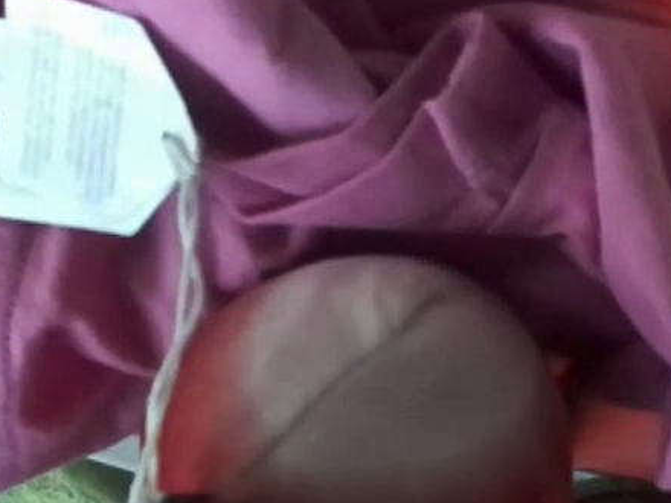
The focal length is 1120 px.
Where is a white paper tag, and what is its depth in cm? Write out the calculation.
Position in the image: (58, 113)
Edge pixels: (39, 225), (72, 0)
Apparent size = √((72 - 39)² + (225 - 0)²) = 227 px
True size ≈ 3.7 cm
Distance = focal length · true size / apparent size = 1120 · 3.7 / 227 = 18.3 cm
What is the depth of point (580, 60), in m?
0.168
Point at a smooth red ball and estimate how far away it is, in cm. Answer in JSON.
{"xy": [380, 465], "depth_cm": 16.8}
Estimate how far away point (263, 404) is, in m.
0.170
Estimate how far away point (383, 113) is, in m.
0.171
